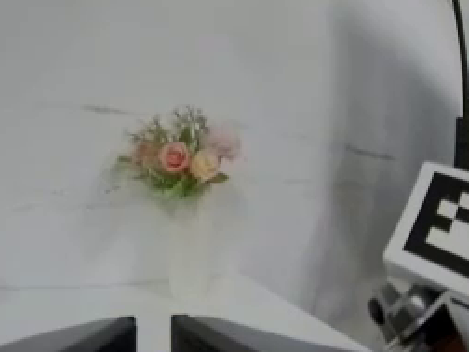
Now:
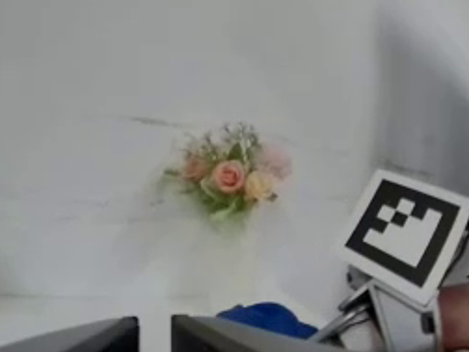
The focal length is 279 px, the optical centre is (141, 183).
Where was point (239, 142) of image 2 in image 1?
[188, 126]
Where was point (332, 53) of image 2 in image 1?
[286, 40]
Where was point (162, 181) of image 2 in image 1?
[116, 168]
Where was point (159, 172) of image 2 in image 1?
[112, 159]
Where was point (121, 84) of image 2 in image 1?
[73, 75]
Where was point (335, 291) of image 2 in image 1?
[297, 275]
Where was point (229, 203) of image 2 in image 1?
[177, 185]
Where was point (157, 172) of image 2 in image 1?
[110, 159]
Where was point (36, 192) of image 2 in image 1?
out of view
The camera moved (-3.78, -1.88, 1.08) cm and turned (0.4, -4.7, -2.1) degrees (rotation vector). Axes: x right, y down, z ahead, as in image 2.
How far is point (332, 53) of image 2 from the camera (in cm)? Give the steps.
In image 1: (286, 40)
Lens distortion: too large to triangulate
Estimated depth ~ 51.8 cm
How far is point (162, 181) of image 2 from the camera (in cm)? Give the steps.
In image 1: (116, 168)
Lens distortion: small
Corrected for the turn = (116, 168) rotated by (-0.4, 4.7, 2.1) degrees = (139, 170)
Parallax in x = 139 - 162 = -23 px
Pixels from centre = 139 - 141 = -2 px
Depth = (focal length * move right - pixels from centre * move ahead) / parallax = (279 * (-3.78) - (-2) * 1.08) / (-23) = (-1054.62 - (-2.16)) / (-23) = -1052.46 / (-23) = 45.8 cm
